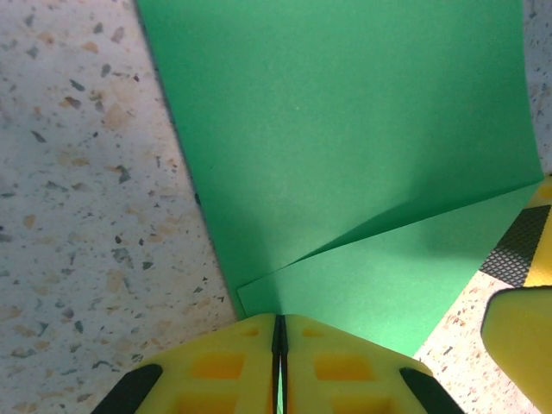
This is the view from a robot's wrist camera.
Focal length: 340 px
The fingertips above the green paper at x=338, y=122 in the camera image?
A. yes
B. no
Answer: B. no
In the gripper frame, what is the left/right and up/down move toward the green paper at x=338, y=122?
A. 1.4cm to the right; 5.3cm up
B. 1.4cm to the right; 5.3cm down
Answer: A. 1.4cm to the right; 5.3cm up
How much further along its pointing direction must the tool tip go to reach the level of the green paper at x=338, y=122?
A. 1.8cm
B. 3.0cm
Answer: A. 1.8cm
